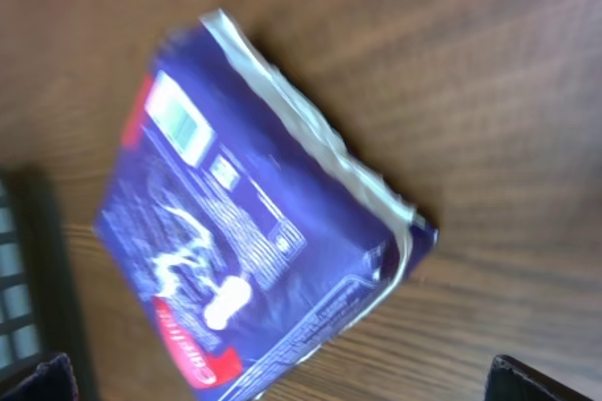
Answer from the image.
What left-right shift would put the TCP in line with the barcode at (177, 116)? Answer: 4.0cm to the left.
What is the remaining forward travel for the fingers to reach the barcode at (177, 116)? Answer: Approximately 9.7cm.
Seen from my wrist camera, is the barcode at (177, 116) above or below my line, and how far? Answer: About 3.9cm up.
